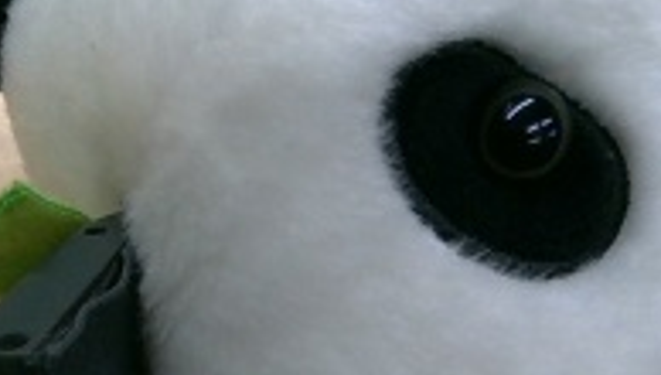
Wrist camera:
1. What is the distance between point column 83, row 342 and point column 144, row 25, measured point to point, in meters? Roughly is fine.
Just about 0.04 m.
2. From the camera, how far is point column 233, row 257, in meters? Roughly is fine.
Somewhere near 0.08 m.
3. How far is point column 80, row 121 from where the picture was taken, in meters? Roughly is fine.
0.09 m or so.
